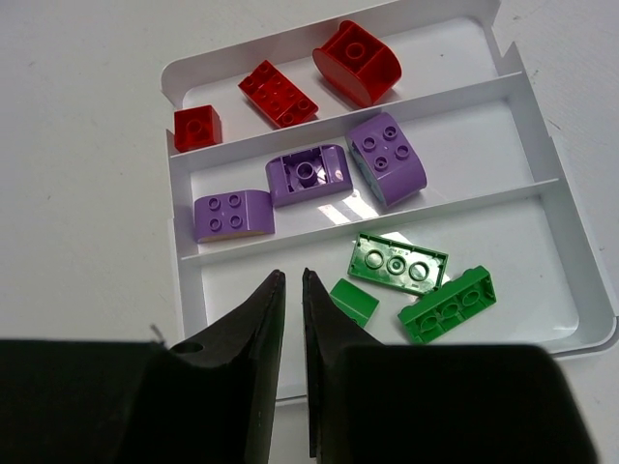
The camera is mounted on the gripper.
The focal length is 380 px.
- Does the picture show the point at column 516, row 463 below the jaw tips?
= yes
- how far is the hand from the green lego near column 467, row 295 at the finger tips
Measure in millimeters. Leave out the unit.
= 149
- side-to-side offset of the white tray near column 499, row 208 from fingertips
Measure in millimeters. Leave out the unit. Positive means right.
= 143
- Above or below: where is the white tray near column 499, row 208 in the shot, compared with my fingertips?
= above
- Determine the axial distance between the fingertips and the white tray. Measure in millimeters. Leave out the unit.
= 109
